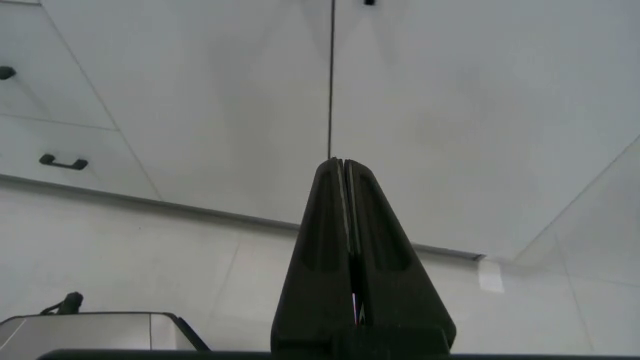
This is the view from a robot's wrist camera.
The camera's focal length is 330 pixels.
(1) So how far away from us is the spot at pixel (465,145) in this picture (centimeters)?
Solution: From where the picture was taken, the spot at pixel (465,145) is about 48.0 centimeters away.
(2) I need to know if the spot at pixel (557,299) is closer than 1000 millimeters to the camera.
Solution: yes
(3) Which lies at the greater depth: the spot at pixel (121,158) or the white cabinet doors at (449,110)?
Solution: Between the white cabinet doors at (449,110) and the spot at pixel (121,158), the one that lies farther from the camera is the spot at pixel (121,158).
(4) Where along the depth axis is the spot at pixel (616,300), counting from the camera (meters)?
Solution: From the viewpoint of this photo, the spot at pixel (616,300) is 0.689 meters away.
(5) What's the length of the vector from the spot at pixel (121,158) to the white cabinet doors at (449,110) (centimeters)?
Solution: The distance from the spot at pixel (121,158) to the white cabinet doors at (449,110) is 62.4 centimeters.
